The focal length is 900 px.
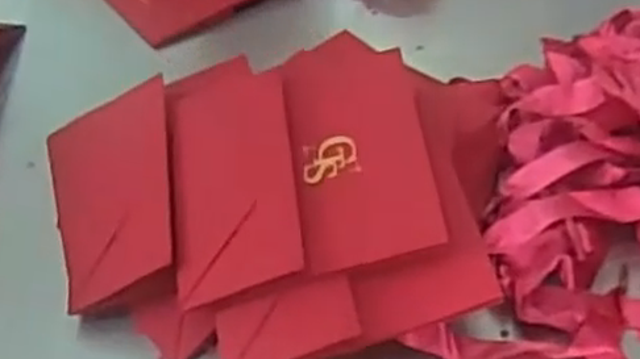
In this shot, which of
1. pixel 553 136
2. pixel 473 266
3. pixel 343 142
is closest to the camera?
pixel 473 266

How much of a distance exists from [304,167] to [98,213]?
0.125 m

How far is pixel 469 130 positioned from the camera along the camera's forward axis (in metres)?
0.531

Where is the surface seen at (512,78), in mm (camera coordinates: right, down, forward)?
(128, -67, 594)

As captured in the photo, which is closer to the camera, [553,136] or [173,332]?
[173,332]

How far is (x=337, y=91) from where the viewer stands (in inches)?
20.17

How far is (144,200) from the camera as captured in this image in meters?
0.507

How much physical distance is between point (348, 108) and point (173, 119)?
4.19 inches

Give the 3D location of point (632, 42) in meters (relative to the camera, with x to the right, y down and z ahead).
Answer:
(0.207, -0.090, 0.587)

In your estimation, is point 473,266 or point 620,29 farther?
point 620,29

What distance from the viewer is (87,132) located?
0.574m

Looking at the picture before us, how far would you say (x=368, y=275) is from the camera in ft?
1.458

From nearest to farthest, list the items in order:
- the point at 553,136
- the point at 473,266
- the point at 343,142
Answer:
the point at 473,266
the point at 343,142
the point at 553,136

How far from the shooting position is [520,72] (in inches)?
23.36

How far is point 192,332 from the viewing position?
47.9 cm

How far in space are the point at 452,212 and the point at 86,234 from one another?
0.210 meters

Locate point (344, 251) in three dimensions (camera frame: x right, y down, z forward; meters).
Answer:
(0.012, 0.036, 0.453)

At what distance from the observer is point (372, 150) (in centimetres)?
48.7

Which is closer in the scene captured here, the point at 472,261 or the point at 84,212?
the point at 472,261

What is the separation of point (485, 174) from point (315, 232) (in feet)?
0.434

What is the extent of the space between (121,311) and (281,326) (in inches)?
4.21

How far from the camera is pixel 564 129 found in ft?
1.778

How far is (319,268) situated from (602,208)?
0.162 metres
